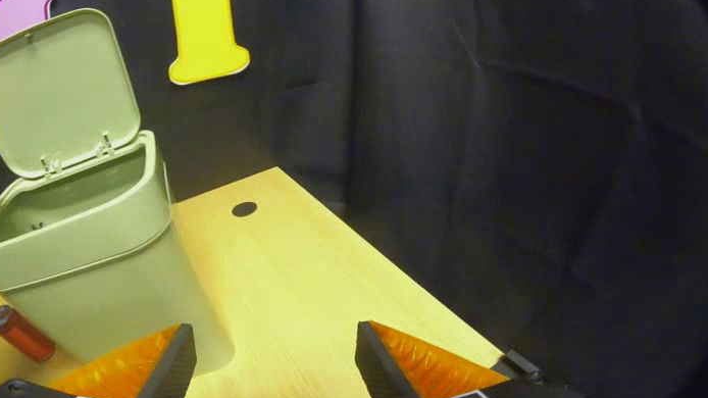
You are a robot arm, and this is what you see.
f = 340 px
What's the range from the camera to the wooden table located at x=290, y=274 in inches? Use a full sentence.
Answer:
The distance from the camera to the wooden table located at x=290, y=274 comes out to 19.9 inches.
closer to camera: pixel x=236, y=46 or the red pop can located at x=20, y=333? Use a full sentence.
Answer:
From the camera's viewpoint, the closer of pixel x=236, y=46 and the red pop can located at x=20, y=333 is the red pop can located at x=20, y=333.
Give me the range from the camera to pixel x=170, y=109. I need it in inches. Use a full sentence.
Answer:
In this image, the depth of pixel x=170, y=109 is roughly 20.6 inches.
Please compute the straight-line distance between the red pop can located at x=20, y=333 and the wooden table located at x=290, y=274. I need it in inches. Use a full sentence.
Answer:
The straight-line distance between the red pop can located at x=20, y=333 and the wooden table located at x=290, y=274 is 17.8 inches.
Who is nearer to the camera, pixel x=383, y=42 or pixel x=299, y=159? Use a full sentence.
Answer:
Looking at pixel x=383, y=42 and pixel x=299, y=159, the camera sits closer to pixel x=383, y=42.
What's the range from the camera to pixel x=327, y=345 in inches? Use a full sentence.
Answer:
Relative to the camera, pixel x=327, y=345 sits at a depth of 15.3 inches.
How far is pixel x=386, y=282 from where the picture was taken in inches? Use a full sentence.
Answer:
The depth of pixel x=386, y=282 is 19.1 inches.
